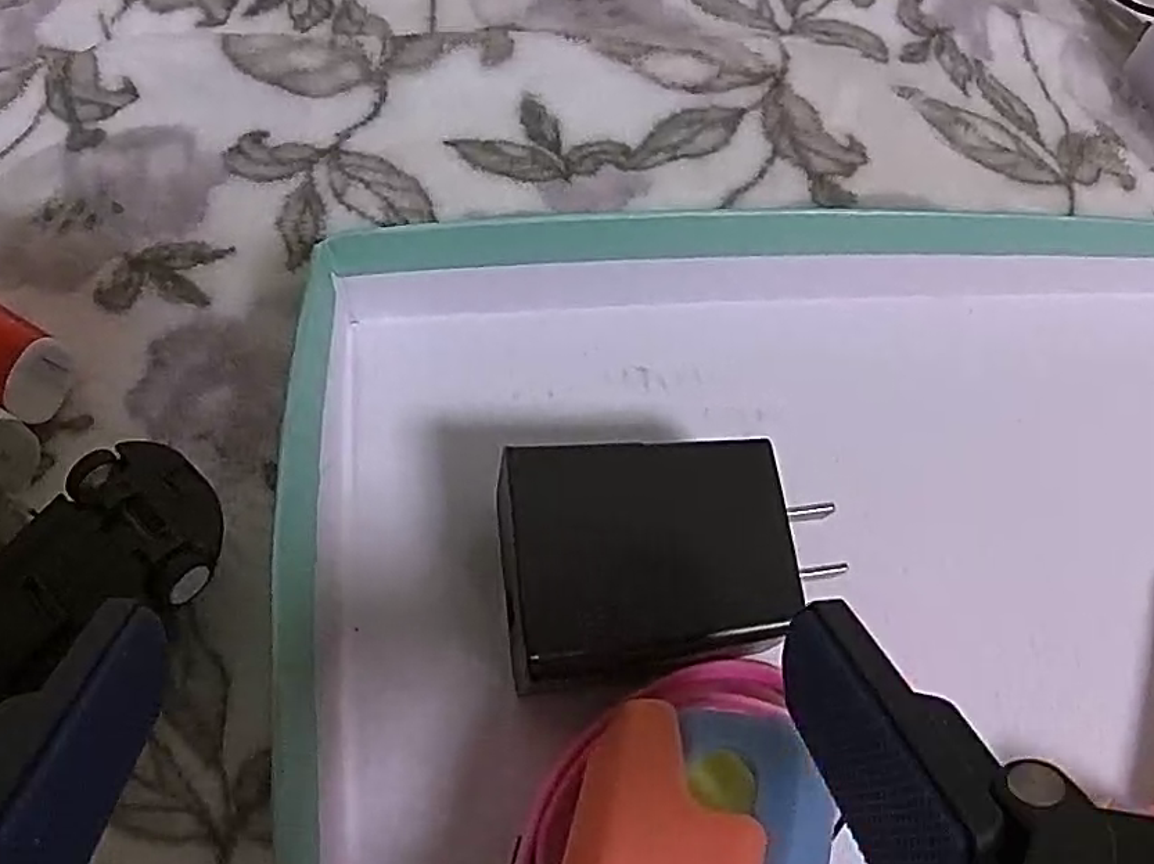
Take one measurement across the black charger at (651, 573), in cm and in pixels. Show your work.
Actual span ≈ 4.0 cm
Edge pixels: (641, 442), (659, 671)
Span in the image = sqrt((659 - 641)^2 + (671 - 442)^2) = 230 px
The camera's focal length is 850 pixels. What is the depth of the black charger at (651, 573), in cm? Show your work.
Depth = focal length * actual span / span in the image = 850 * 4.0 / 230 = 14.8 cm
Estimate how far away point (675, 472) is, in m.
0.147
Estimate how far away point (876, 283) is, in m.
0.188
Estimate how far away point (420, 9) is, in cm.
24.6
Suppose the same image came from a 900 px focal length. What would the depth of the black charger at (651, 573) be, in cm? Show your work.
Depth = focal length * actual span / span in the image = 900 * 4.0 / 230 = 15.7 cm
